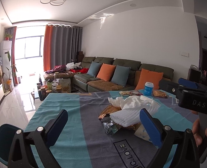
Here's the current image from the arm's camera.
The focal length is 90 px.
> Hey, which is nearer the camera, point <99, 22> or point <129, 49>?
Point <129, 49>
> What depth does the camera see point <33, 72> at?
330 cm
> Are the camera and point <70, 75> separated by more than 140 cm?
Yes
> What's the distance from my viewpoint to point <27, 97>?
168 cm
